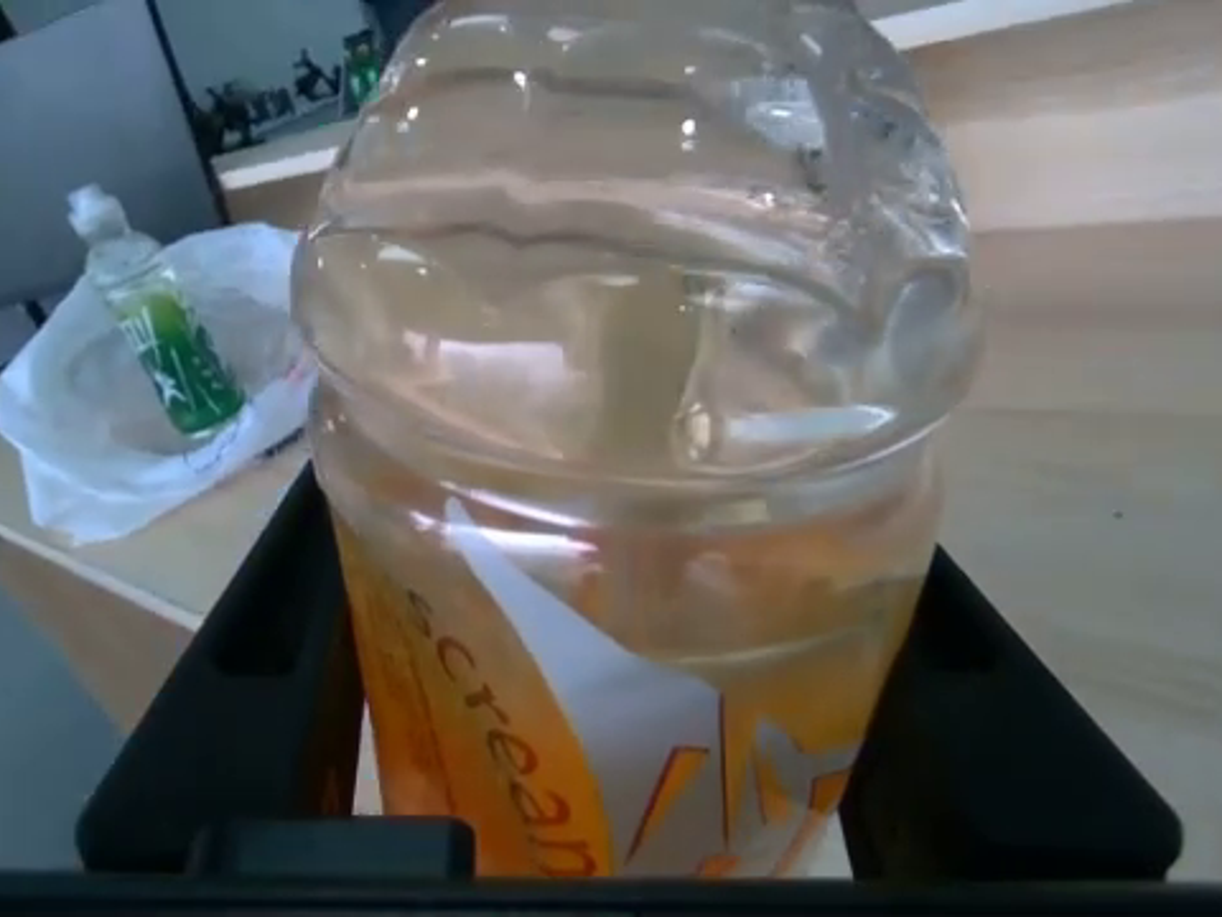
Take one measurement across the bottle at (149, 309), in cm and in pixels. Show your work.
True size: about 5.6 cm
Edges: (120, 326), (182, 290)
Apparent size = sqrt((182 - 120)^2 + (326 - 290)^2) = 72 px
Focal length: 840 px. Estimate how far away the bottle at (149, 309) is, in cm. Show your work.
Distance = focal length * true size / apparent size = 840 * 5.6 / 72 = 65.3 cm
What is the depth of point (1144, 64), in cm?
46.1
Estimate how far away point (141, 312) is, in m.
0.667
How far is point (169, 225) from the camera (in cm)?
95.3
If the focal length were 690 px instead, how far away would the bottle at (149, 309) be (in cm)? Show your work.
Distance = focal length * true size / apparent size = 690 * 5.6 / 72 = 53.7 cm
